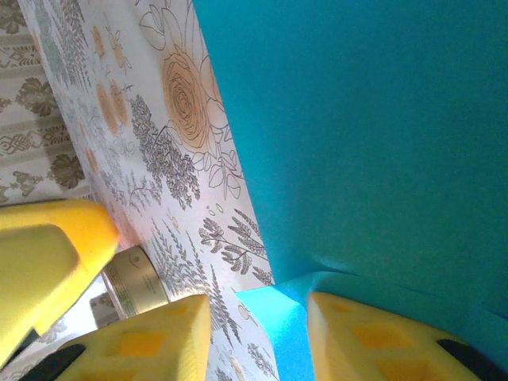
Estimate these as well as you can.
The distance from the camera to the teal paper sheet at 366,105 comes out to 6.2 centimetres.
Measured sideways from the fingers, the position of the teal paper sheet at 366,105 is 2.1 centimetres right.
